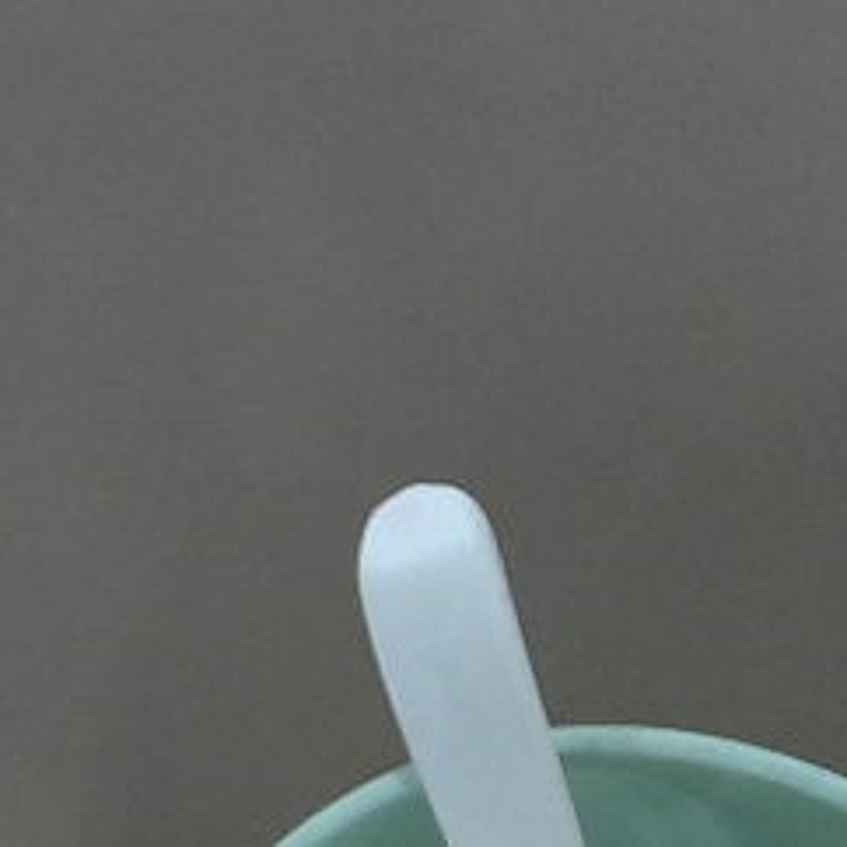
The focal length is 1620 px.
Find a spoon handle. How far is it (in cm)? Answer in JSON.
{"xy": [432, 579], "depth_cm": 19.4}
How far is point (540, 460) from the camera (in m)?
0.255
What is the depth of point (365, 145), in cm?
27.3
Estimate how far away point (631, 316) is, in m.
0.255
